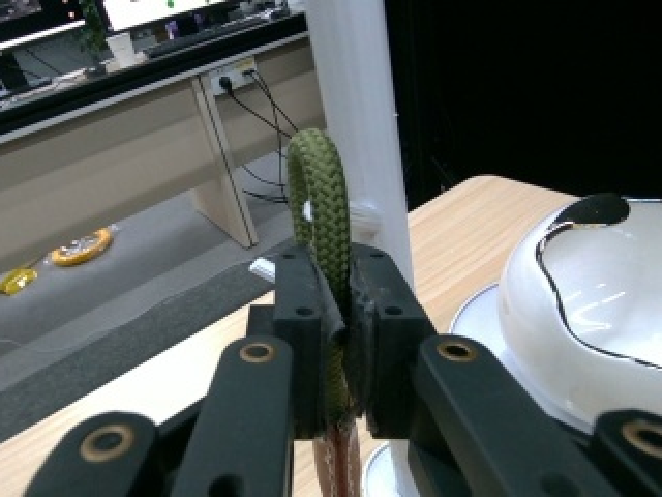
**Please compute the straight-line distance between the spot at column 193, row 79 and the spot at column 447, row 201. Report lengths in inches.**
40

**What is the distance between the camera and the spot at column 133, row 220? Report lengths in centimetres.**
204

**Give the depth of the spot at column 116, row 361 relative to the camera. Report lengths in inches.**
51

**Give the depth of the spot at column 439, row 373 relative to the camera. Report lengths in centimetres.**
7

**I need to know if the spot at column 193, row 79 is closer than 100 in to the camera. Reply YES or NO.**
YES

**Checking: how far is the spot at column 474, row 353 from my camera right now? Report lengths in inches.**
3

